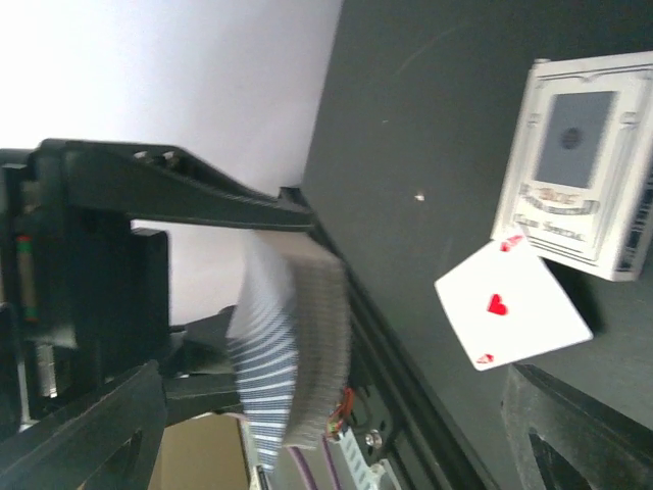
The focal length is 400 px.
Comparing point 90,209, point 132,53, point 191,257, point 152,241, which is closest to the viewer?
point 90,209

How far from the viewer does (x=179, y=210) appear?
0.130 metres

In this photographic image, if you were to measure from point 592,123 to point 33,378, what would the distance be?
243mm

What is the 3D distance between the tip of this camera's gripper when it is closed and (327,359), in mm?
15

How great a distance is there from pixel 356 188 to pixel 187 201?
290 mm

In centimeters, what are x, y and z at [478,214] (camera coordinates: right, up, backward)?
(9.9, 2.0, -25.4)

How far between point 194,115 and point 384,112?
0.941ft

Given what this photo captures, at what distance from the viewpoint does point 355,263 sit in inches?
15.96

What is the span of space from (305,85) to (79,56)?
274mm

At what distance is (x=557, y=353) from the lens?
0.201m

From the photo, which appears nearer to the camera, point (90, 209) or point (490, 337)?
point (90, 209)

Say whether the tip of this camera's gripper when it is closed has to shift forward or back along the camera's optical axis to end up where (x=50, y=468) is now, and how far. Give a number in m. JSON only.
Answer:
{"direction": "back", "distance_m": 0.038}

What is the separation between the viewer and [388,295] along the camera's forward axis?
1.140 ft

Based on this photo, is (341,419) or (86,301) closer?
(86,301)

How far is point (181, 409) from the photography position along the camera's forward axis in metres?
0.148

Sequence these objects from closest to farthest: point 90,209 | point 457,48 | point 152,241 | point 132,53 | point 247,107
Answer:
point 90,209, point 152,241, point 457,48, point 132,53, point 247,107

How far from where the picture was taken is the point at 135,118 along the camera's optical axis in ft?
1.666

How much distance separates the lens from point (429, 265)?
11.71 inches

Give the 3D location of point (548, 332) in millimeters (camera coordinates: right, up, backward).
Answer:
(113, -43, -198)

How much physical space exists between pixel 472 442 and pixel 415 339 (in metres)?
0.082

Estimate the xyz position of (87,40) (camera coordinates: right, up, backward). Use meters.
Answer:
(-0.266, 0.233, -0.446)

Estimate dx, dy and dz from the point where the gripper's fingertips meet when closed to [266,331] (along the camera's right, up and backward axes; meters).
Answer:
(-0.020, 0.007, -0.030)

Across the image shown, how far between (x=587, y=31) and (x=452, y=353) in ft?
0.653

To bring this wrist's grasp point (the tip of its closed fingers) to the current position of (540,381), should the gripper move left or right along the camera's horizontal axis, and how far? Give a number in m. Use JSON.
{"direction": "right", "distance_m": 0.041}

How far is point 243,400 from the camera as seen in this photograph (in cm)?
13.8

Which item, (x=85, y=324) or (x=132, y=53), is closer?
(x=85, y=324)

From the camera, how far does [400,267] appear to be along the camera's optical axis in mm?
332
